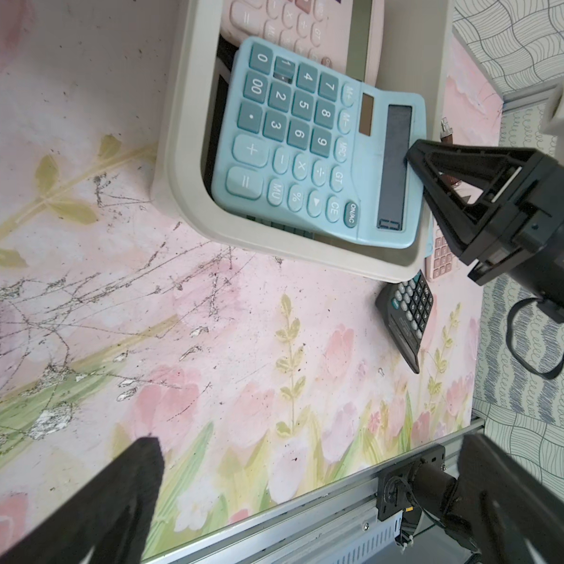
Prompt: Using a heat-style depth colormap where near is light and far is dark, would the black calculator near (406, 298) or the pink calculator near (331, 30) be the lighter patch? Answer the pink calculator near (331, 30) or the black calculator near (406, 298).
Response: The pink calculator

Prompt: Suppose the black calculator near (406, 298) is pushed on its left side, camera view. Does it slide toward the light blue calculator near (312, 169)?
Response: No

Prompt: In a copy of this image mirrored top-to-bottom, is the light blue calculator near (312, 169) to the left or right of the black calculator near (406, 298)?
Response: Left

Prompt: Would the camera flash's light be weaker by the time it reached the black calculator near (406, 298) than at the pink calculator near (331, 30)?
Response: Yes

